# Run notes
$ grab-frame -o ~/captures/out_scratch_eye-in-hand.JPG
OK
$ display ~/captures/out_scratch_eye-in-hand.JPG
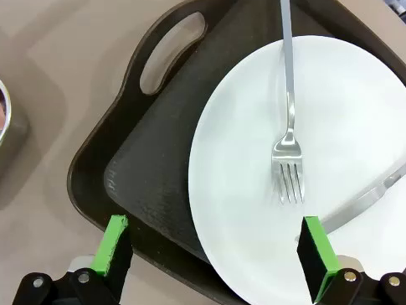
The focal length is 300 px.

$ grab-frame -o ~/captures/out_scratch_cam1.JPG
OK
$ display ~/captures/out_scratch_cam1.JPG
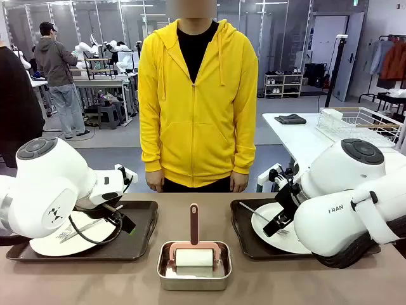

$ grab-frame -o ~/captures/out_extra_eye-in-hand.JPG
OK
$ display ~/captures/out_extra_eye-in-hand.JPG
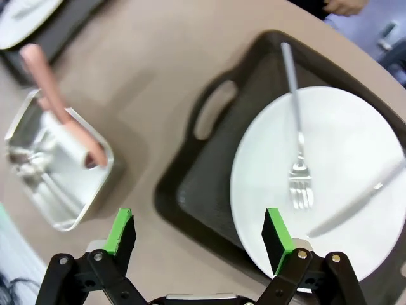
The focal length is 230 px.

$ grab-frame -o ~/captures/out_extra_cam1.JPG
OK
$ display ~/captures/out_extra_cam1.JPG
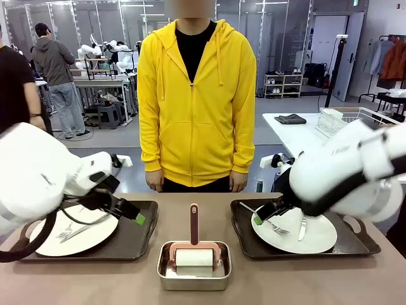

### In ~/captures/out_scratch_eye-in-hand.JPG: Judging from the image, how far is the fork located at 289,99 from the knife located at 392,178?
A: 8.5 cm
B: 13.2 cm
B

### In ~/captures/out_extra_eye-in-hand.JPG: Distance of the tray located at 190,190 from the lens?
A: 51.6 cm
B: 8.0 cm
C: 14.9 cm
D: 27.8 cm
D

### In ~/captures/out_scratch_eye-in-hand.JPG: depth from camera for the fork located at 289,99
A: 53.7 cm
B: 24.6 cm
B

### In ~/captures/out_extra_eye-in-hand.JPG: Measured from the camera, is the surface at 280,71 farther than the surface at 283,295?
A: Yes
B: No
A

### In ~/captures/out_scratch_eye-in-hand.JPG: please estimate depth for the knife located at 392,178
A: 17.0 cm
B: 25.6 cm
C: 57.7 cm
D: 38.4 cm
B

